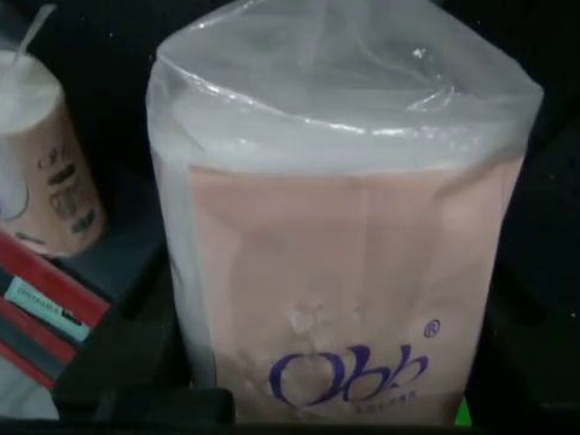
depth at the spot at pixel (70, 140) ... 31 cm
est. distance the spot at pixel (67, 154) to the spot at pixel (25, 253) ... 15 cm
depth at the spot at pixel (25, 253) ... 40 cm
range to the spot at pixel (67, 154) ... 32 cm
